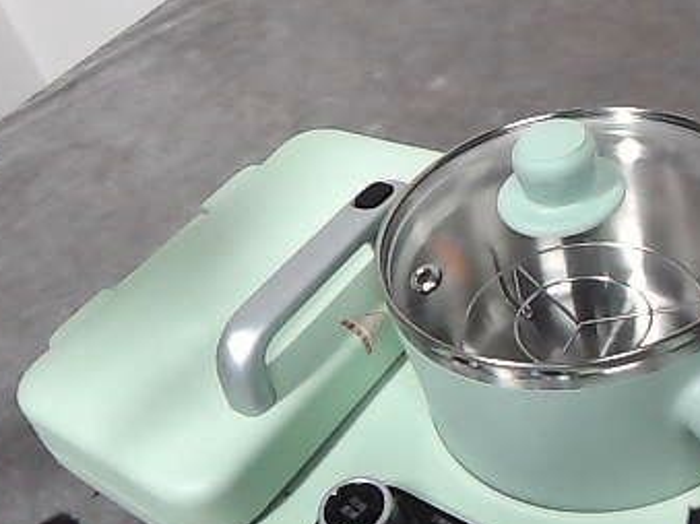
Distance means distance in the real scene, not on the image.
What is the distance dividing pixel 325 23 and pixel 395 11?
0.071 meters

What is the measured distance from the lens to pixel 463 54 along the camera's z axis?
786mm

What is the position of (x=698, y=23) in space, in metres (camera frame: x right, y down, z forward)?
(0.264, -0.180, 0.712)

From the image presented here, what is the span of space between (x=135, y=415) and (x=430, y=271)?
16.3cm

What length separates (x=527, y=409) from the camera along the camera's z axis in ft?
1.090

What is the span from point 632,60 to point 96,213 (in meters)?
0.439

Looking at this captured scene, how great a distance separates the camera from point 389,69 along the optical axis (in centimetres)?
80.6

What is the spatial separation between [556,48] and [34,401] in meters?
0.486

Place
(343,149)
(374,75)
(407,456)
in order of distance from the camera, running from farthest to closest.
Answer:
(374,75) → (343,149) → (407,456)

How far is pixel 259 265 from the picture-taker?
0.503 metres

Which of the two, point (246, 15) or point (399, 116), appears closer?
point (399, 116)

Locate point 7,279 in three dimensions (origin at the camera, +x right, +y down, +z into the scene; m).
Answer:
(-0.267, 0.014, 0.739)

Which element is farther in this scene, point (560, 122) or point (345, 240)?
point (345, 240)

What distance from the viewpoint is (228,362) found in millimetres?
412

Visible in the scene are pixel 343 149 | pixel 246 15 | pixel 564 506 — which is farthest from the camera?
pixel 246 15

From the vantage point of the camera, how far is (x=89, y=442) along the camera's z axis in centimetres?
44.6

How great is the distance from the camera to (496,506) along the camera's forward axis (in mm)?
383

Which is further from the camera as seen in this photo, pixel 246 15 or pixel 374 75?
pixel 246 15

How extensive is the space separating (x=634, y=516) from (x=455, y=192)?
0.153m

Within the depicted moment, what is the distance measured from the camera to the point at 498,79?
2.430 feet

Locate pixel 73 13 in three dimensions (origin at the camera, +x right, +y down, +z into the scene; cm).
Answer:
(-43.2, -38.8, 150.7)

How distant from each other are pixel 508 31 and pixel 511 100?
105 millimetres

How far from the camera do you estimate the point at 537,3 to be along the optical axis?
0.815m
